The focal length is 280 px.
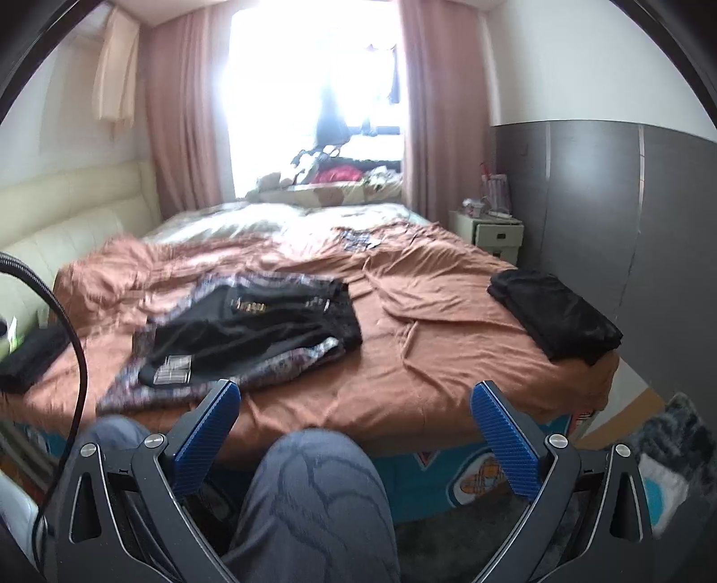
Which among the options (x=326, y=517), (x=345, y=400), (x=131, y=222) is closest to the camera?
(x=326, y=517)

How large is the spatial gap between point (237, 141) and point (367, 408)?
214.5cm

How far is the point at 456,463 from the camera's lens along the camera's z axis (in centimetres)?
40.6

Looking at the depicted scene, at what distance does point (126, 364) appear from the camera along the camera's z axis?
44.6cm

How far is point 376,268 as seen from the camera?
830mm

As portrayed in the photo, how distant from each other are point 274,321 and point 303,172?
1719mm

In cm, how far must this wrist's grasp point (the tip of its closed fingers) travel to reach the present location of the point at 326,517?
17.7

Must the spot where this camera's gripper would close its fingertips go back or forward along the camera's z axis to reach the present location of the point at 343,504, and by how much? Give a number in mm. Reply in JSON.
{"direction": "forward", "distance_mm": 87}

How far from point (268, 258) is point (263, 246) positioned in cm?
20.8

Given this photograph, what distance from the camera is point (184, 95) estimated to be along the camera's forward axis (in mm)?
1266

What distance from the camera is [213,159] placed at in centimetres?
163.1

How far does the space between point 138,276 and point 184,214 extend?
874 millimetres

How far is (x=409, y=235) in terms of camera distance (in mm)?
1056

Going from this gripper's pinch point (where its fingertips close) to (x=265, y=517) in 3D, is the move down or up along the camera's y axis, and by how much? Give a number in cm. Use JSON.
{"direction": "down", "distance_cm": 17.2}

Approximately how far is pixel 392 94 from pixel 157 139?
1.901 m

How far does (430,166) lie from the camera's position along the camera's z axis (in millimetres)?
1702

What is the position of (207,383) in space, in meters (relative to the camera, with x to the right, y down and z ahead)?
(-0.235, 0.125, 0.389)

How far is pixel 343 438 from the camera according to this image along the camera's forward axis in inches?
12.37

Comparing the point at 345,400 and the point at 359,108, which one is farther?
the point at 359,108

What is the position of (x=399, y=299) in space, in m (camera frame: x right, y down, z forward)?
(0.104, -0.012, 0.650)

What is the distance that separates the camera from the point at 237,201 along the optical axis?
1.787 metres

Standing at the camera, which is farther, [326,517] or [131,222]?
[131,222]

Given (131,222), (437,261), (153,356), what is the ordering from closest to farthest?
(153,356) < (437,261) < (131,222)

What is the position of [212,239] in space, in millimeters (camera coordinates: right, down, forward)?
(-692, -317, 1204)

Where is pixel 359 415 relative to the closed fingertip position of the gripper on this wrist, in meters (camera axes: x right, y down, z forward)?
(0.005, 0.111, 0.225)

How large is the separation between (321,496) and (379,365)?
0.251 m

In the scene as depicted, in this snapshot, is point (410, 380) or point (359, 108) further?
point (359, 108)
